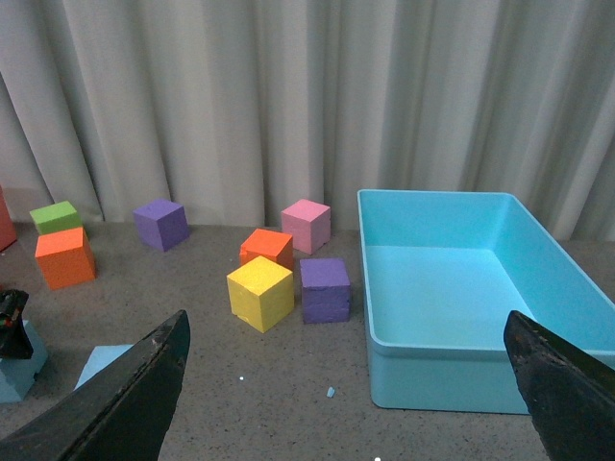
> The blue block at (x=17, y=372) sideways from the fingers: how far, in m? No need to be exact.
left by 0.31 metres
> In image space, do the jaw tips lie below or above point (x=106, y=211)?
below
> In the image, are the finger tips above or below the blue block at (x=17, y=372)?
above
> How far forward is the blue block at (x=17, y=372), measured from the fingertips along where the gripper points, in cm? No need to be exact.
around 19 centimetres
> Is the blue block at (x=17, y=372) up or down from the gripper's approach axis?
down
